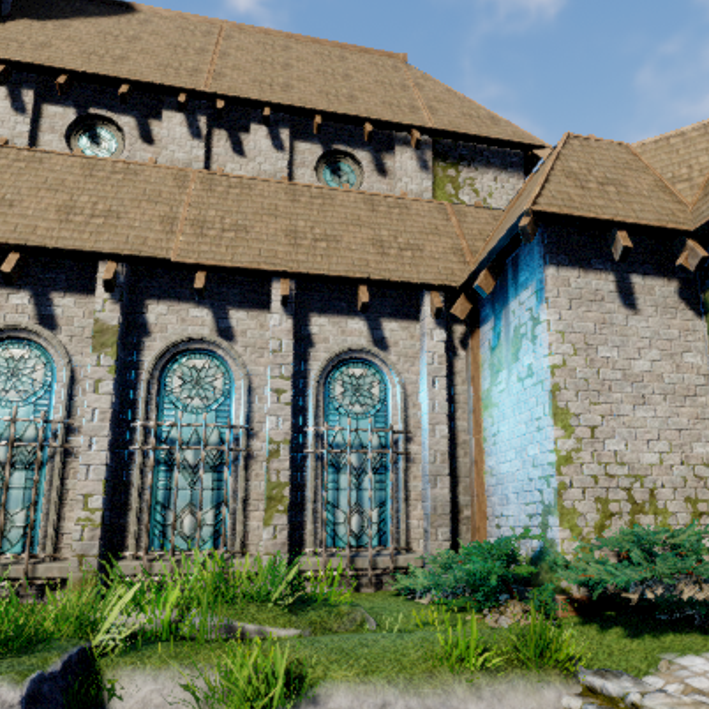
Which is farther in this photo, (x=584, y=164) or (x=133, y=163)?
(x=133, y=163)

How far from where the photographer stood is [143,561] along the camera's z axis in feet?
30.9

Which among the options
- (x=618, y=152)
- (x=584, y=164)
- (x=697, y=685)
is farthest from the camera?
(x=618, y=152)

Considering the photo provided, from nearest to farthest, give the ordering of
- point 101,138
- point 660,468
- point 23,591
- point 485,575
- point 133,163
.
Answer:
point 485,575 → point 660,468 → point 23,591 → point 133,163 → point 101,138

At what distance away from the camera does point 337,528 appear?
34.0 ft

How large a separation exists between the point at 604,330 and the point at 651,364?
3.23 ft

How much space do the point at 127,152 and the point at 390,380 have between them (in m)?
9.09

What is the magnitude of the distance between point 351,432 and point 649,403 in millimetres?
5351

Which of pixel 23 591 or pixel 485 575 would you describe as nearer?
pixel 485 575

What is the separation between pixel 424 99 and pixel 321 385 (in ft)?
36.8

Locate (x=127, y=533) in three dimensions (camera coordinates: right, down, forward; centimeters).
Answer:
(-386, 311, 974)

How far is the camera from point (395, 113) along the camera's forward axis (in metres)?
16.6

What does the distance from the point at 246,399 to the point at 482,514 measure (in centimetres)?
500

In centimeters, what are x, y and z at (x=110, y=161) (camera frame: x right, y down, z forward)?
(-525, -411, 1330)

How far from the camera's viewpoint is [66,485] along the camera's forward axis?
32.2 ft

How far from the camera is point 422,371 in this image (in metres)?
11.3

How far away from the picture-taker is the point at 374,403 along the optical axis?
36.7 ft

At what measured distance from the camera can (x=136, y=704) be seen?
509cm

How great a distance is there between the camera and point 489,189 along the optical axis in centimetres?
1663

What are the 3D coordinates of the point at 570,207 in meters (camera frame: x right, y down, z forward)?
(3.49, -2.32, 9.10)

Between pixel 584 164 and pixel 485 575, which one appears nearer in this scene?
pixel 485 575

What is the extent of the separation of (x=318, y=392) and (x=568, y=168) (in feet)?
20.3

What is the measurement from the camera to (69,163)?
12.9 metres
